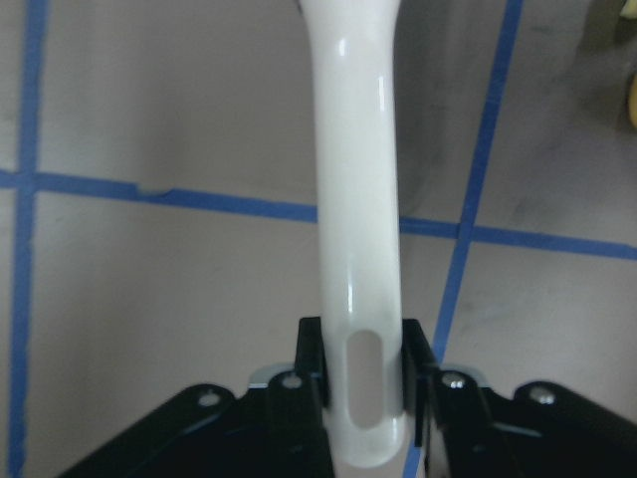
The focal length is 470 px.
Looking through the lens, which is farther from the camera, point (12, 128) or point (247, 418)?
point (12, 128)

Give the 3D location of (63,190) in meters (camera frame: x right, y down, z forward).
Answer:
(-0.137, -0.025, 0.242)

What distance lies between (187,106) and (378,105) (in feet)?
0.463

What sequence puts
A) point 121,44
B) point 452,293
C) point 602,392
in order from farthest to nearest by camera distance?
point 602,392 > point 452,293 > point 121,44

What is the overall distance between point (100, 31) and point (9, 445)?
23.5cm

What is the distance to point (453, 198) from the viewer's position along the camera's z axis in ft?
0.908

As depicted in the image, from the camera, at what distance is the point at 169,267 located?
25.9 cm

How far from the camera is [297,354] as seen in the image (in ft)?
0.438

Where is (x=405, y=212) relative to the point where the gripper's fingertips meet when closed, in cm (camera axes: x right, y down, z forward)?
(3.5, -5.3, 11.5)

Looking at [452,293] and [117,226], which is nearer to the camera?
[117,226]

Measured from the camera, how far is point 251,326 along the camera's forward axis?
274 millimetres

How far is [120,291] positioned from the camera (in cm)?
25.8

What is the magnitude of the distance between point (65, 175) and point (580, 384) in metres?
0.348

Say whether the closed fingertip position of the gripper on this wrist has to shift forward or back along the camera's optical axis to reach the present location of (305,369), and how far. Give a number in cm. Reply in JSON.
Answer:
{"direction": "back", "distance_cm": 3.6}

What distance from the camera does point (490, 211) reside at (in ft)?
0.926

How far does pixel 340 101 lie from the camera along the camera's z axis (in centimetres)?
13.6

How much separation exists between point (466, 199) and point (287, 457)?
0.740ft

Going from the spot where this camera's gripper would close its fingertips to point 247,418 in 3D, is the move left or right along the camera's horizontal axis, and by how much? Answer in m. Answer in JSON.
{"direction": "left", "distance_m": 0.029}

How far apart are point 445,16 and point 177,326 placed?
9.00 inches

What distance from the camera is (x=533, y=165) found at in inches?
11.03

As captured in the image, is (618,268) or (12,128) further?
(618,268)

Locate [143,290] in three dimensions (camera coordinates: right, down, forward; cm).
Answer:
(-10.2, 2.9, 26.0)

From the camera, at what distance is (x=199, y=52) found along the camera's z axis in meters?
0.239

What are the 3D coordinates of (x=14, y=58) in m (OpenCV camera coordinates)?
(-0.153, -0.088, 0.226)

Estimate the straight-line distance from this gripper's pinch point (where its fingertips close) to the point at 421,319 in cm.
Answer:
14.0

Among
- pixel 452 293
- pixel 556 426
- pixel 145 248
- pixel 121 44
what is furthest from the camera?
pixel 452 293

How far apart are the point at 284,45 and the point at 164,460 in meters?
0.211
